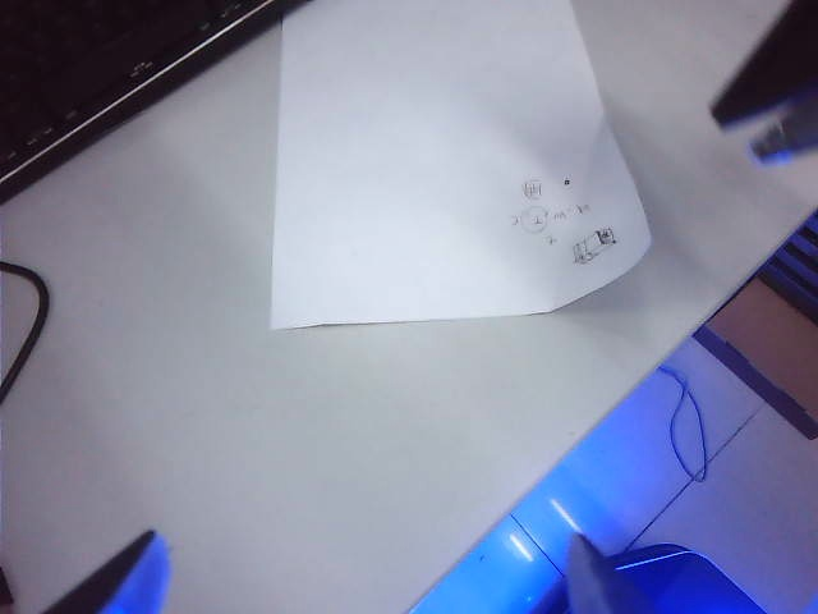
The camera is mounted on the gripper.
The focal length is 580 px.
7 inches forward along the gripper axis — would that still leave it short of the paper at (422, 168)?
(A) No
(B) Yes
=> B
Give the horizontal offset in the image from the fingertips to the paper at (422, 168).
=> Right 0.3 inches.
